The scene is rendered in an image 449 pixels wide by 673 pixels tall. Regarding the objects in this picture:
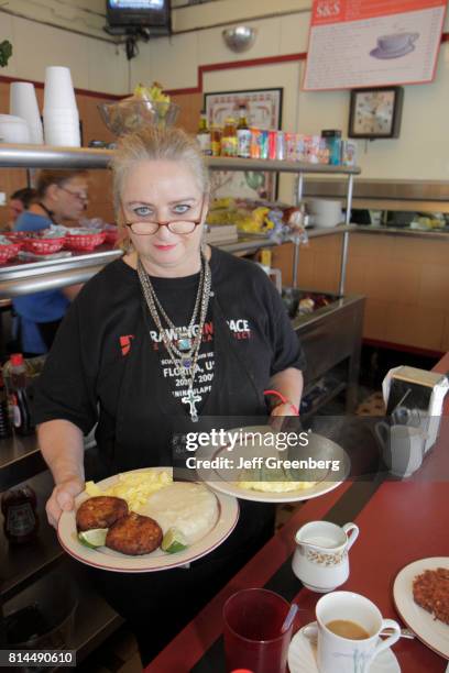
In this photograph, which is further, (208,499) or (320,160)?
(320,160)

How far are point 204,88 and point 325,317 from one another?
10.3 feet

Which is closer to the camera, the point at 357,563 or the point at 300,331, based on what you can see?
the point at 357,563

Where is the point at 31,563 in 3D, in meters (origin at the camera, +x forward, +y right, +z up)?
(1.77, -0.66, -0.78)

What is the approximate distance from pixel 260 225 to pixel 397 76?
6.81ft

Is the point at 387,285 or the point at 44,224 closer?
the point at 44,224

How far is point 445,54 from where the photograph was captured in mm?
3766

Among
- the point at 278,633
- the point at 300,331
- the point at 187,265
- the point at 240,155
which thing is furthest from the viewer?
the point at 300,331

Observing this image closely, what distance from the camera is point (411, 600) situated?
34.3 inches

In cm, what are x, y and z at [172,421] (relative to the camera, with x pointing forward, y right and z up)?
(132, -13, -22)

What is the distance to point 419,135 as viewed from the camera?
3988 mm

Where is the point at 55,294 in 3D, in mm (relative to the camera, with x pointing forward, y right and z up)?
(2549, -835, 209)

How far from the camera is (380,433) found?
1357 mm

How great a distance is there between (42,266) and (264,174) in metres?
3.67

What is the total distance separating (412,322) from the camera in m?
4.34

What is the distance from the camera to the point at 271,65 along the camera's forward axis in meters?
4.59

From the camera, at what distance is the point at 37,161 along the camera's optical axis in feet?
4.51

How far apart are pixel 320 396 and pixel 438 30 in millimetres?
2759

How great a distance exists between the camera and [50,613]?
6.14 feet

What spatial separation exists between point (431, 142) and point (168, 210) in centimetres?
345

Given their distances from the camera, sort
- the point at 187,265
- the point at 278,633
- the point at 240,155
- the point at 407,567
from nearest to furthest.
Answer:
1. the point at 278,633
2. the point at 407,567
3. the point at 187,265
4. the point at 240,155

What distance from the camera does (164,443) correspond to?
133 cm

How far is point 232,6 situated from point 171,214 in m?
4.40
